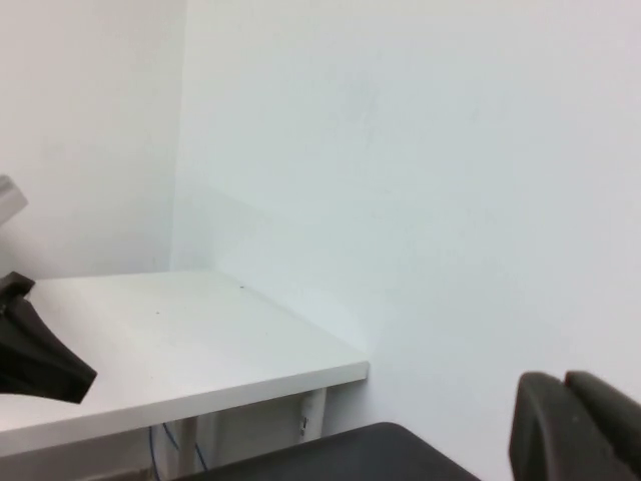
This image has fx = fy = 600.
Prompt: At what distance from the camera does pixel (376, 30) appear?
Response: Pixel (376, 30) sits about 33.3 in away.

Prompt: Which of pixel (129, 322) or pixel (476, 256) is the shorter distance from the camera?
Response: The closer one is pixel (476, 256).

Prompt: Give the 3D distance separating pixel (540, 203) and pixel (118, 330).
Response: About 25.6 in apart.

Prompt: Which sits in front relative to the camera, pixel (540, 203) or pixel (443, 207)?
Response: pixel (540, 203)

